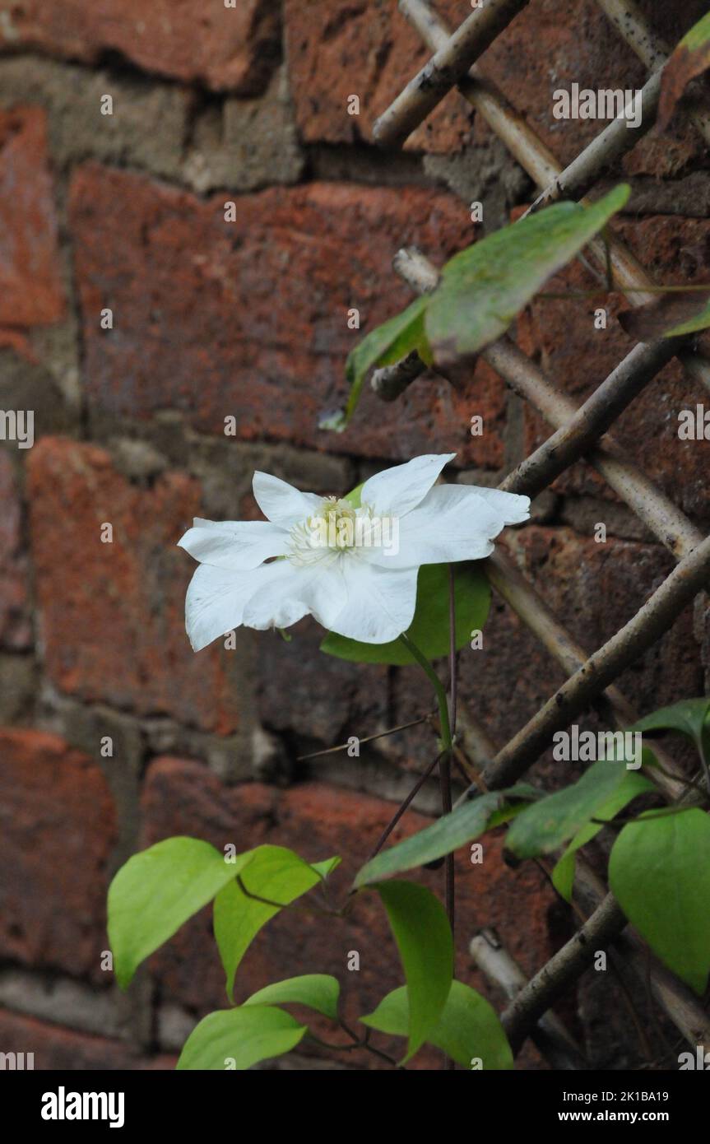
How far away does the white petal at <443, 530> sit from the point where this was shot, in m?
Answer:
0.489 m
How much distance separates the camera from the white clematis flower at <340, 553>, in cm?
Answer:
49.4 cm
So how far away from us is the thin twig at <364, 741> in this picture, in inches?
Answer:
21.1 in
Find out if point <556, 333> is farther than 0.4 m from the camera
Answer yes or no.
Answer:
yes
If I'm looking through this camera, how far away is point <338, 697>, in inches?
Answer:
27.2 in
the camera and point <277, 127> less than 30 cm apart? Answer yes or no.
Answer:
no
